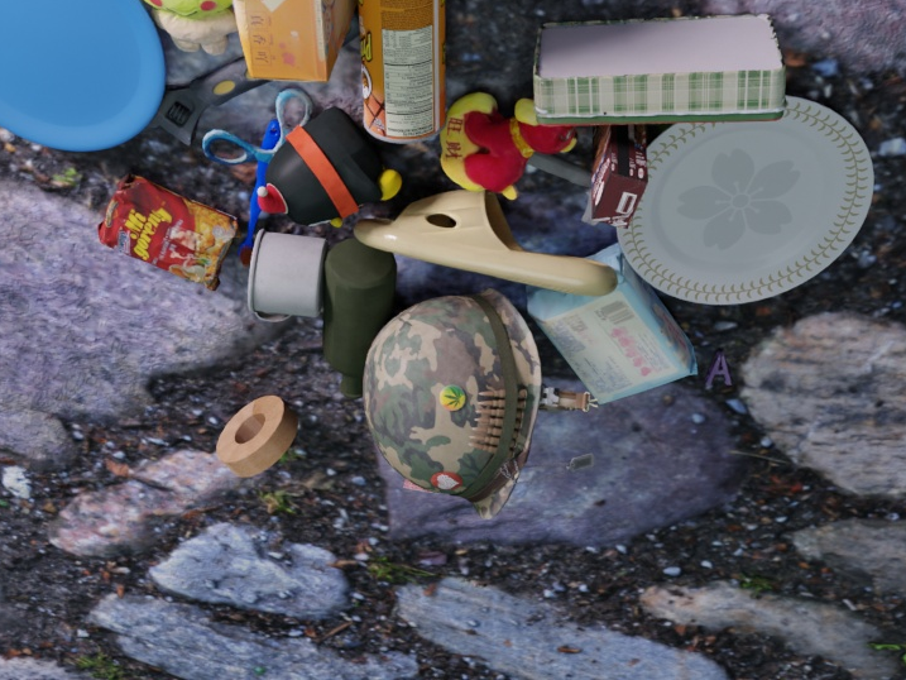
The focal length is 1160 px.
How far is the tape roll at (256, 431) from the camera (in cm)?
130.7
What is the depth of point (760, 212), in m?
1.083
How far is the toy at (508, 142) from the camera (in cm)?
103.6
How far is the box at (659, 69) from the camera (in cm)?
97.0
